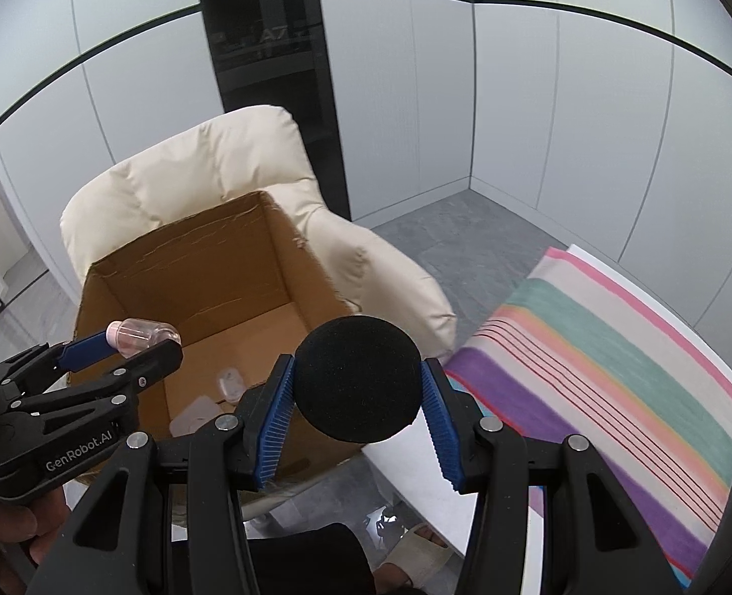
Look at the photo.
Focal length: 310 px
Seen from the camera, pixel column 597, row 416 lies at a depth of 29.4 cm.
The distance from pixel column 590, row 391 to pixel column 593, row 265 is 27.5 cm.
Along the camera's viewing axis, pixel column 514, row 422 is 31.4 cm out.
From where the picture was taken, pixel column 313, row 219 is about 53.0 cm away.
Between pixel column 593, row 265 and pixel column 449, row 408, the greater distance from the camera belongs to pixel column 593, row 265.
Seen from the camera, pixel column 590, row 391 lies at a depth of 31.9 cm.
